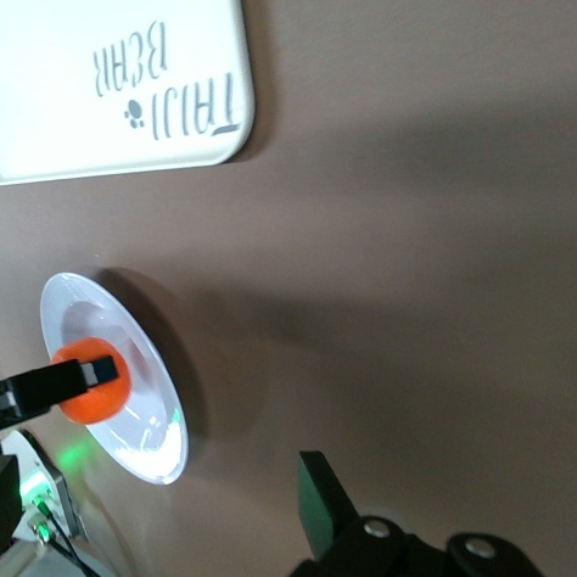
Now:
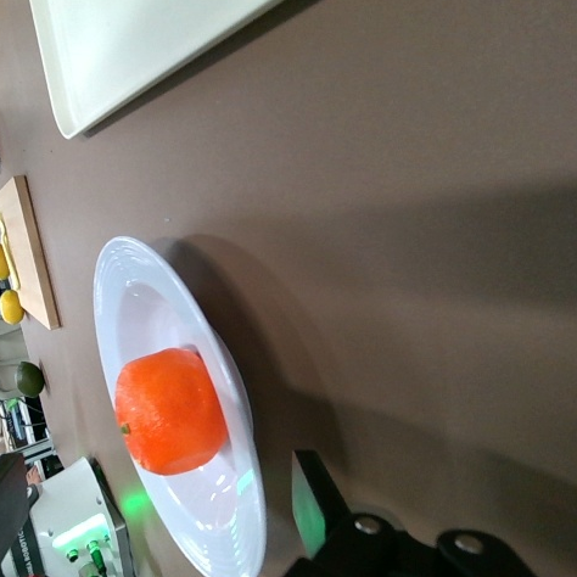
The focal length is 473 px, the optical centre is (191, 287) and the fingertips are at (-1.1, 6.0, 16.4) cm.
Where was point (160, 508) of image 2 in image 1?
[108, 447]
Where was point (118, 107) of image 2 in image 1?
[57, 179]
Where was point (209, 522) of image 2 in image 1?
[146, 447]
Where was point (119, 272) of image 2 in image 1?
[66, 294]
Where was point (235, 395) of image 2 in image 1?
[162, 367]
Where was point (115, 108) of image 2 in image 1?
[53, 180]
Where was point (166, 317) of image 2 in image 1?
[101, 320]
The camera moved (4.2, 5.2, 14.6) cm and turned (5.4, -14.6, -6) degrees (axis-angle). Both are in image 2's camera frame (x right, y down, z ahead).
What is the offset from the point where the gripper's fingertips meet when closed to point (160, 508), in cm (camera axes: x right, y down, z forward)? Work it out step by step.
In image 1: (108, 447)
Lens distortion: small
Without the rotation = (108, 447) rotated by (-5.4, 14.6, 6) degrees = (210, 492)
Parallax in x = 210 - 160 = 50 px
Pixels from centre = 210 - 191 = 19 px
Depth = (focal length · move right - pixels from centre · move ahead) / parallax = (473 · 4.2 - 19 · 14.6) / 50 = (1986.6 - 277.4) / 50 = 1709.2 / 50 = 34.2 cm
Right of the camera = (x - centre x) · depth / focal length = (160 - 191) · 34.2 / 473 = -2.2 cm
Down from the camera = (y - centre y) · depth / focal length = (508 - 287) · 34.2 / 473 = 16.0 cm
Offset = (right, down, depth) - fingertips = (-2.2, 16.0, 34.2) - (-1.1, 6.0, 16.4) = (-1.1, 10.0, 17.8) cm
Would the fingertips close on that exact spot? no
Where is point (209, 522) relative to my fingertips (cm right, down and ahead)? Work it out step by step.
In image 1: (146, 447)
Lens distortion: small
Without the rotation = (146, 447) rotated by (-5.4, 14.6, 6) degrees = (248, 500)
Parallax in x = 248 - 209 = 39 px
Pixels from centre = 248 - 191 = 57 px
Depth = (focal length · move right - pixels from centre · move ahead) / parallax = (473 · 4.2 - 57 · 14.6) / 39 = (1986.6 - 832.2) / 39 = 1154.4 / 39 = 29.6 cm
Right of the camera ≈ 1.2 cm
Down from the camera ≈ 14.8 cm
Offset = (right, down, depth) - fingertips = (1.2, 14.8, 29.6) - (-1.1, 6.0, 16.4) = (2.3, 8.8, 13.2) cm
Would the fingertips close on that exact spot? no
